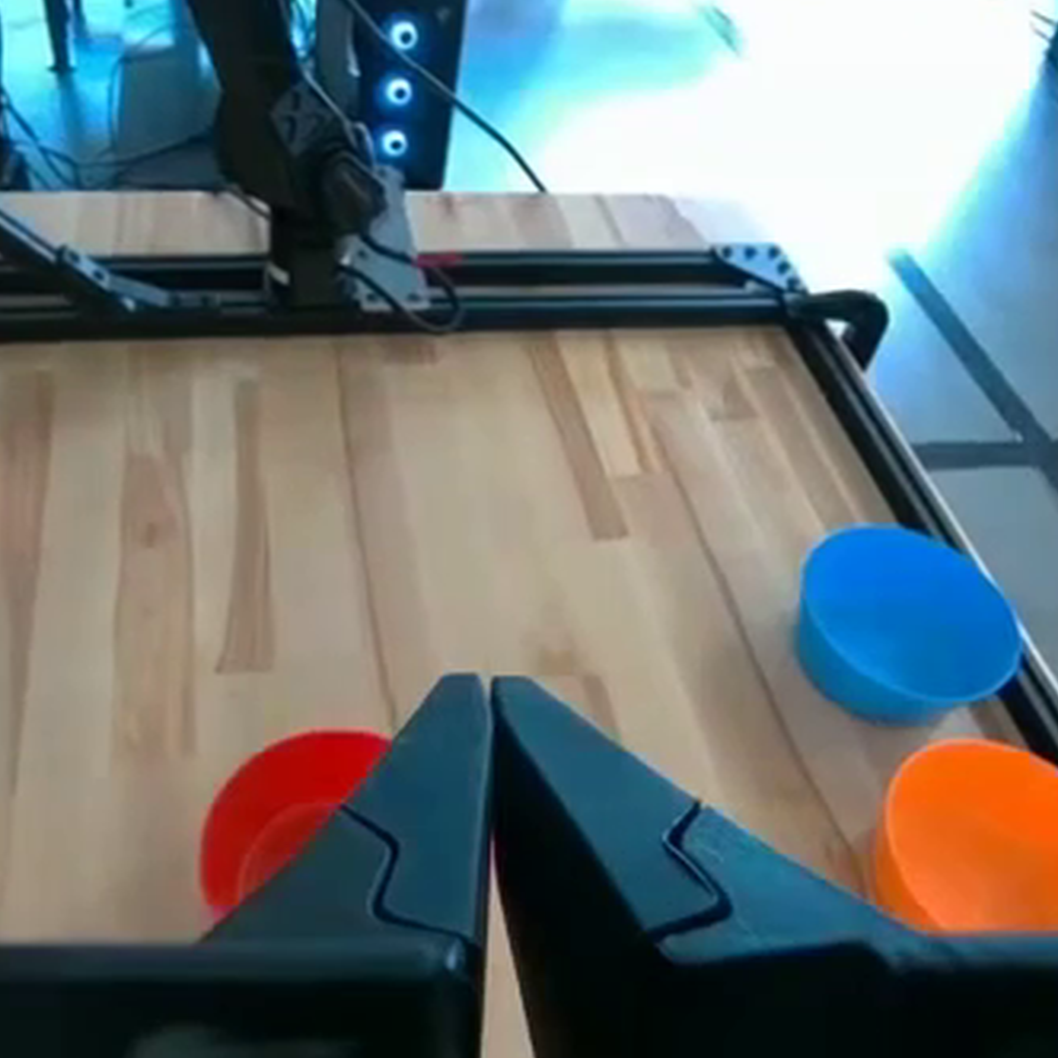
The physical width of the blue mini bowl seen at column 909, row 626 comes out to 0.12 m.
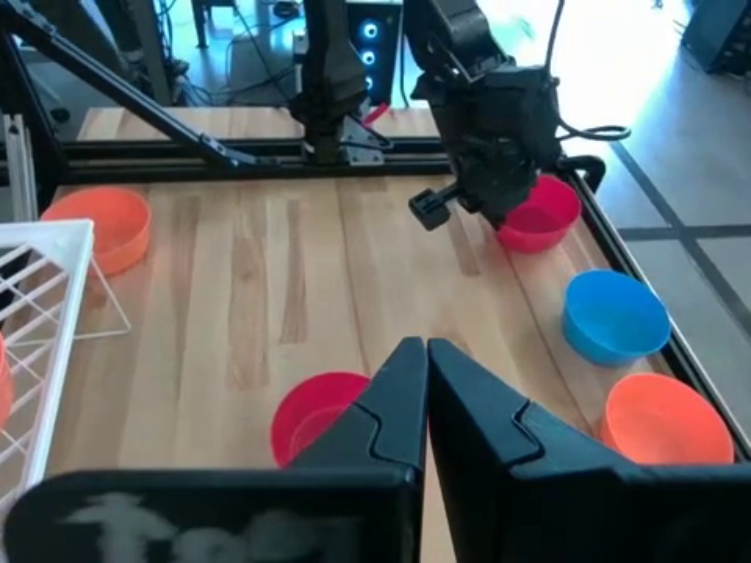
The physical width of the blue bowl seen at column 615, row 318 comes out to 0.12 m.
